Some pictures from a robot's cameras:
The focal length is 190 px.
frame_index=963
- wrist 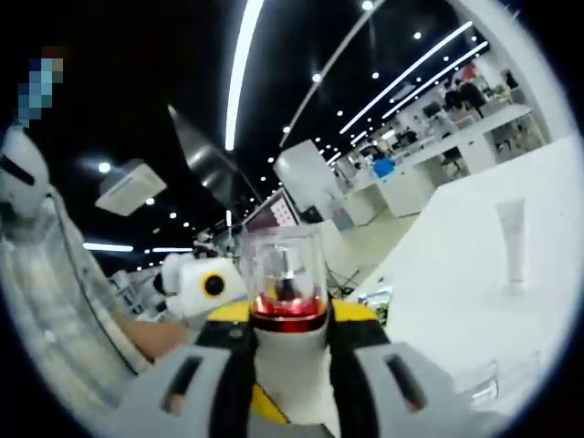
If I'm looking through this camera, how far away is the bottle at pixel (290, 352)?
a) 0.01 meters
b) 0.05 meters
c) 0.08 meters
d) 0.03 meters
c
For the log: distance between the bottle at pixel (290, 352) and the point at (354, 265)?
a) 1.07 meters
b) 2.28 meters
b
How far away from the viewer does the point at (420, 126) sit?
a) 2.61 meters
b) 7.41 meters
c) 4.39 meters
c
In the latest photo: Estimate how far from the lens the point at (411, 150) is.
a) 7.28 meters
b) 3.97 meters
b
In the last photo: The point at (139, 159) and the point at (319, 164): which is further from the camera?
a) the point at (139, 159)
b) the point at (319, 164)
b
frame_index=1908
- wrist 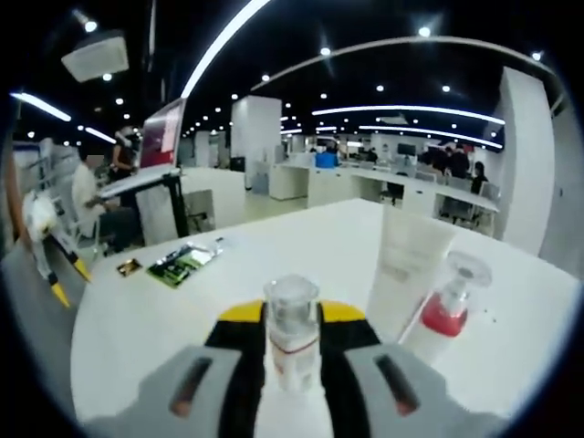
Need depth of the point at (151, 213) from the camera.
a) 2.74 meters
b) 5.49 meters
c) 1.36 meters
c
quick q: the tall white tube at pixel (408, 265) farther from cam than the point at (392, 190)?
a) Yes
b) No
b
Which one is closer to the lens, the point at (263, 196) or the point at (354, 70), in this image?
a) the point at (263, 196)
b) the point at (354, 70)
b
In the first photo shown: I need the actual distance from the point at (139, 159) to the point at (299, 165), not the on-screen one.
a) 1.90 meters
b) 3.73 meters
b
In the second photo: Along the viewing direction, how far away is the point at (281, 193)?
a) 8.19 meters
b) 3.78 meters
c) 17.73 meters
b
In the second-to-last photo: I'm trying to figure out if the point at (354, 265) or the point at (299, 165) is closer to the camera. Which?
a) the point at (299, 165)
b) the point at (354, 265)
b
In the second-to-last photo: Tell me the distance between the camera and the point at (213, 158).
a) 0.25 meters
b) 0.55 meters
b
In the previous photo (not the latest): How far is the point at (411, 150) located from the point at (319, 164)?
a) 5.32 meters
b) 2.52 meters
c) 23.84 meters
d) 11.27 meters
b
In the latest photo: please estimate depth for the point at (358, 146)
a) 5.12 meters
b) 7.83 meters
a
